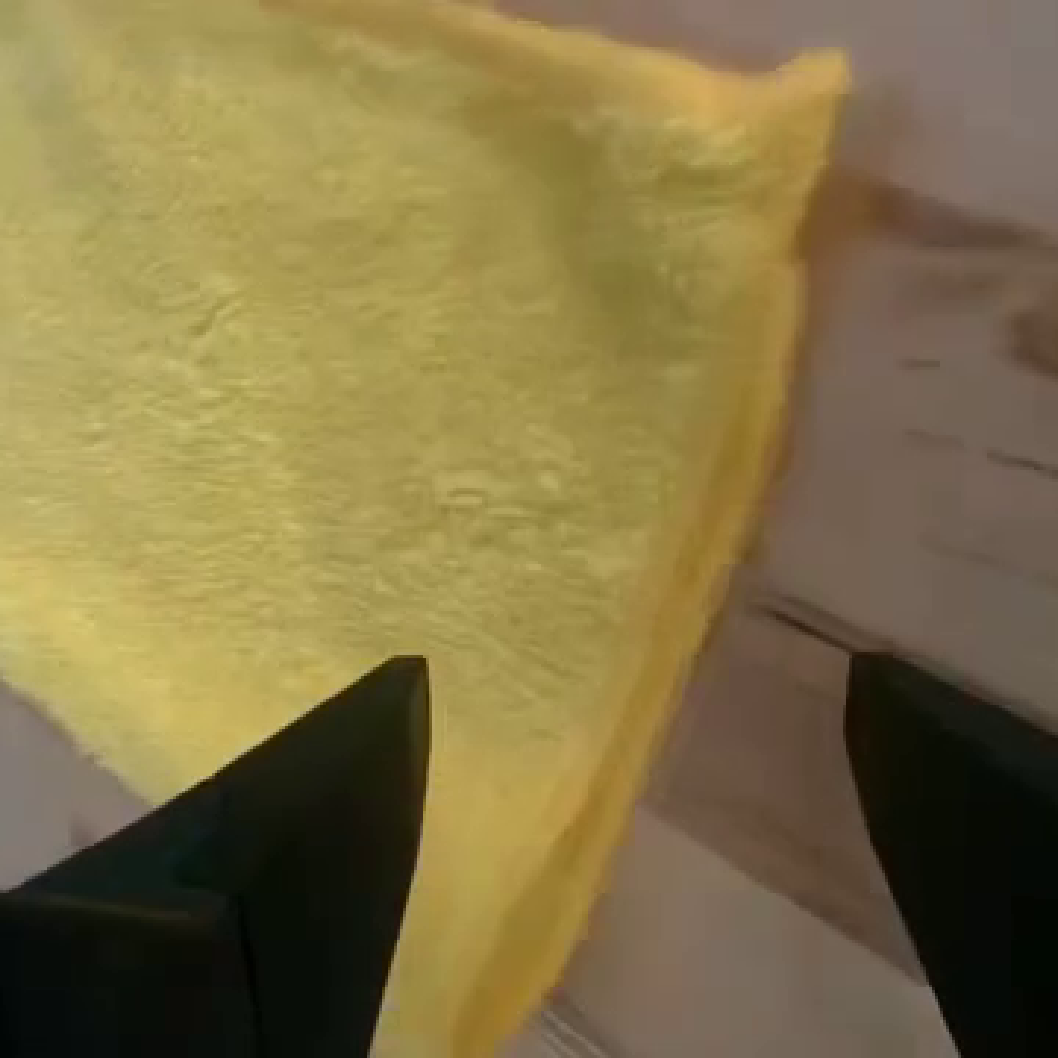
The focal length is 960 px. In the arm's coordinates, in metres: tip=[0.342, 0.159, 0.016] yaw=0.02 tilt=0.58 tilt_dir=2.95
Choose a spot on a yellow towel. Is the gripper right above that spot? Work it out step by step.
Yellow towel: pixel (236, 312)
Going straight down, the gripper lands at: (722, 640)
Gap right in the picture: about -0.086 m
Gap up in the picture: about 0.041 m
Picture right, in the arm's axes = (cos(yaw), sin(yaw)) = (cos(0.02), sin(0.02)) = (1.000, 0.020)
Picture up, in the arm's axes = (-sin(yaw), cos(yaw)) = (-0.020, 1.000)
Move = gap right * picture right + gap up * picture up = -0.086 * (1.000, 0.020) + 0.041 * (-0.020, 1.000) = (-0.087, 0.039) m
Target = tip + move = (0.342, 0.159) + (-0.087, 0.039) = (0.255, 0.198) m
Distance to move = sqrt((-0.087)^2 + 0.039^2) = 0.095 m
Lined up (within 0.02 m)? 0.095 >= 0.02, so no
